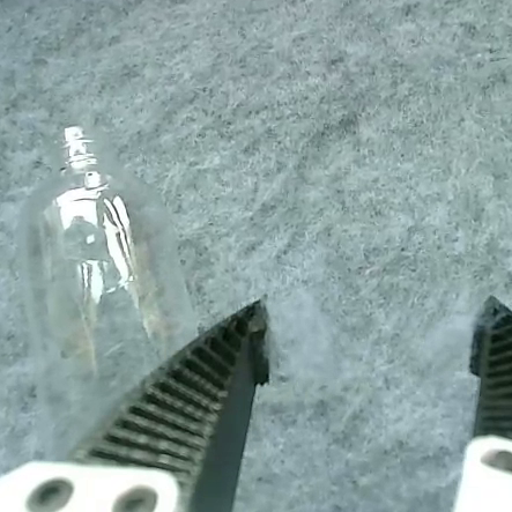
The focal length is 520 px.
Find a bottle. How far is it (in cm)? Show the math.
Pixel: (109, 311)
Opposite edges: (25, 297), (183, 279)
Apparent size = √((183 − 25)² + (297 − 279)²) = 159 px
True size ≈ 5.1 cm
Depth = focal length × true size ÷ apparent size = 520 × 5.1 ÷ 159 = 16.7 cm
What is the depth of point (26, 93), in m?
0.198
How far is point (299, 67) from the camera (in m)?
0.192
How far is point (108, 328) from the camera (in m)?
0.163
